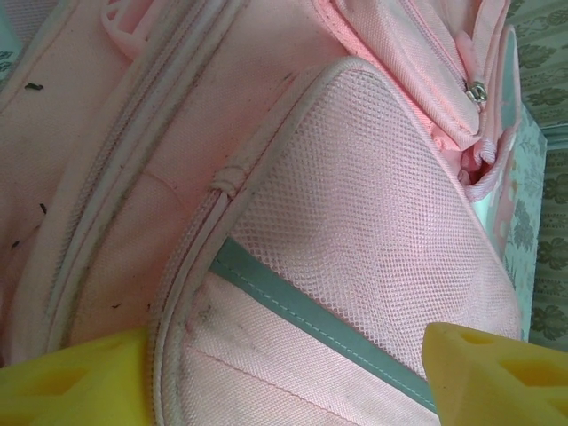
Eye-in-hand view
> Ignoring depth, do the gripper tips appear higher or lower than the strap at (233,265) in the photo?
In the photo, the gripper tips appear lower than the strap at (233,265).
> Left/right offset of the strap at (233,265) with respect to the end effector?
Looks like 1.5 centimetres left.
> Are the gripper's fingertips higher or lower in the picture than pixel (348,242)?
The gripper's fingertips are lower in the picture.
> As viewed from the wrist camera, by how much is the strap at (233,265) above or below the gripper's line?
Estimate: 2.3 centimetres up.
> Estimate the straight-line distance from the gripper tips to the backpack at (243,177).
Around 4.6 centimetres to the backpack at (243,177).
